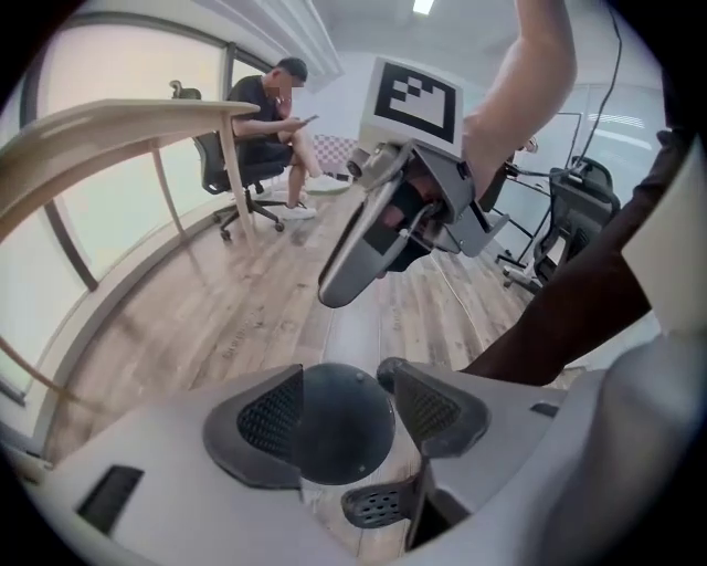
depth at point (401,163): 10 cm
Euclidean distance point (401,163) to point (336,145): 276 cm
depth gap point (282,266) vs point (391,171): 75 cm
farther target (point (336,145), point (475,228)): point (336,145)
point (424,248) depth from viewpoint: 16 cm
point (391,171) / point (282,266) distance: 84 cm
